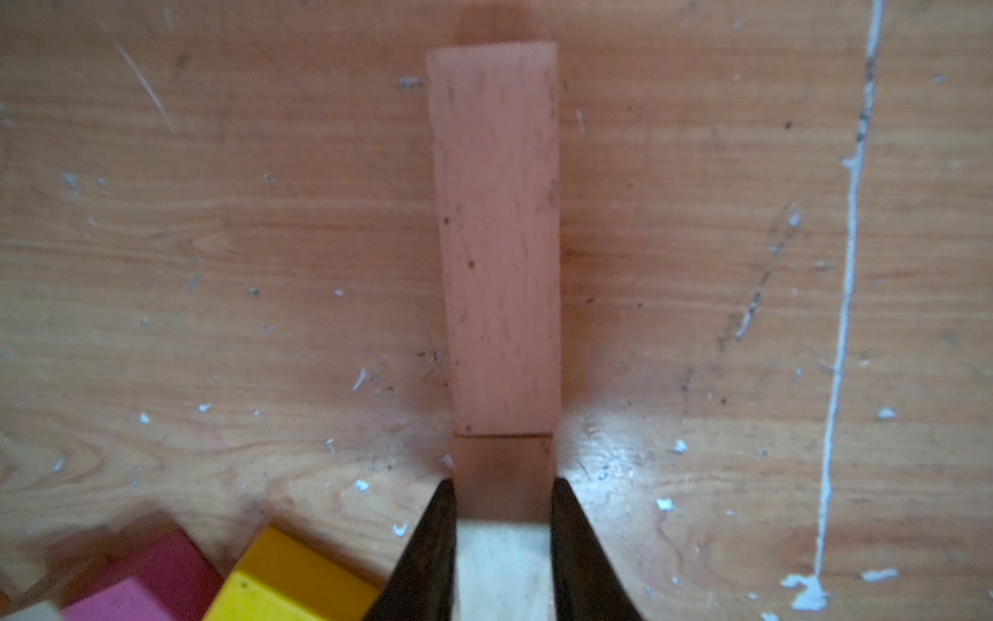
- the pale wood block @ (x=487, y=326) left-right offset from the gripper axis: Left by 0.3 cm
- TCP lateral offset to the magenta block @ (x=163, y=583): Left by 9.7 cm
- sideways move to the yellow block @ (x=284, y=583): Left by 6.1 cm
- required vertical gripper shift to the magenta block @ (x=163, y=583), wrist frame: Down by 2.5 cm
